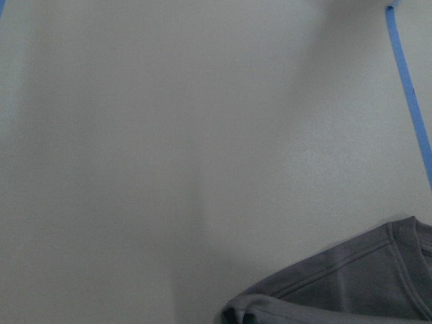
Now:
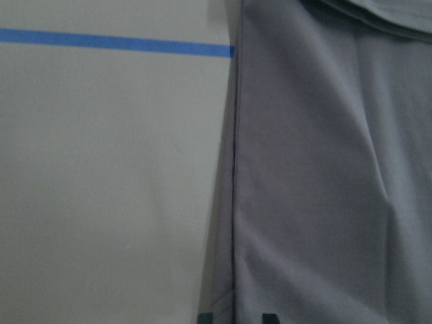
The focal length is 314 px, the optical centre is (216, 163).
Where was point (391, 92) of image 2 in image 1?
out of view
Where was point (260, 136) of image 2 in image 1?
out of view
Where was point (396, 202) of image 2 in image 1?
out of view
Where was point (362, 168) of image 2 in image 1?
out of view
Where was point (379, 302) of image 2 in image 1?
out of view
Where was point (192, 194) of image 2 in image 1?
out of view
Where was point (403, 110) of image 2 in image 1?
out of view
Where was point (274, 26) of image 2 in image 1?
out of view
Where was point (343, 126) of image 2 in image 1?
out of view
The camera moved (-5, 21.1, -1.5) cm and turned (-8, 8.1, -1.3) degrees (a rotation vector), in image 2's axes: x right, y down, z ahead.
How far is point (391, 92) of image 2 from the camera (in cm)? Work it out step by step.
Match in image 1: out of view, so can't triangulate
Depth ≈ 24.5 cm
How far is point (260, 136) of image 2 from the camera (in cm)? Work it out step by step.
Match in image 1: out of view, so can't triangulate
Depth ≈ 21.8 cm
